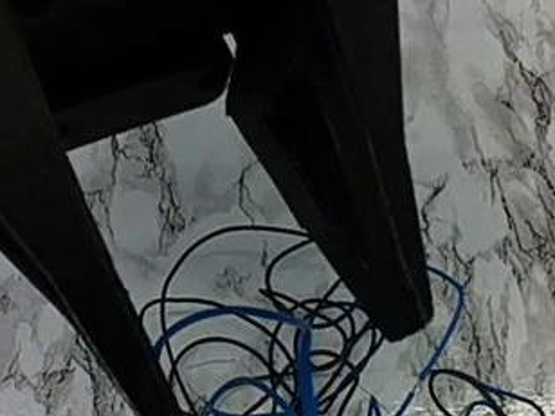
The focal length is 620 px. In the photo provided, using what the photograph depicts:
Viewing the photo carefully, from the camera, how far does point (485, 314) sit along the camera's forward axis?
271 millimetres

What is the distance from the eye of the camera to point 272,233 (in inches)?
11.68

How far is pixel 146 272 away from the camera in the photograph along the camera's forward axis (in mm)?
297

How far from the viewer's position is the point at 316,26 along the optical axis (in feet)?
0.35

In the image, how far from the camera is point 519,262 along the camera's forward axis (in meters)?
0.28

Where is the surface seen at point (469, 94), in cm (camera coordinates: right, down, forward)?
(10.0, -6.0, 31.2)

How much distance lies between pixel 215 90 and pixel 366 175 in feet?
0.18

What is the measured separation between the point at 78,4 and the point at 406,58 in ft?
0.81

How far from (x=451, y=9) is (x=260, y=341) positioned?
210mm

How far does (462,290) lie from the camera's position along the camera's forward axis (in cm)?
27.7

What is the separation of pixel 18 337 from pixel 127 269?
0.07 metres

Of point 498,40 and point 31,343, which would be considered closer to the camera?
point 31,343

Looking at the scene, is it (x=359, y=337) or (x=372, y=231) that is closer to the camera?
(x=372, y=231)

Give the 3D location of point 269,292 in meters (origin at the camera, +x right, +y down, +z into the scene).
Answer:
(-0.004, 0.039, 0.287)

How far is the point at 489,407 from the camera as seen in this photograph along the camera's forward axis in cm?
25.6

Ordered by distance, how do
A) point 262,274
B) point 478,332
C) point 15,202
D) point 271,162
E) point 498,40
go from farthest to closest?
1. point 498,40
2. point 262,274
3. point 478,332
4. point 271,162
5. point 15,202

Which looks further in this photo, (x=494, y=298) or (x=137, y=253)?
(x=137, y=253)

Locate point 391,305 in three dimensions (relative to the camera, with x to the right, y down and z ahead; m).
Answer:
(0.021, 0.018, 0.113)

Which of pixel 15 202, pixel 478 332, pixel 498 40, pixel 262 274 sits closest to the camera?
pixel 15 202

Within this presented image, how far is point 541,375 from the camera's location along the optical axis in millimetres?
258

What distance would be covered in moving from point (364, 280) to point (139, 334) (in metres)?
0.05

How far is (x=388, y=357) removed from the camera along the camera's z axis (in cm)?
27.0

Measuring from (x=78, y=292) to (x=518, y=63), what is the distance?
293 mm
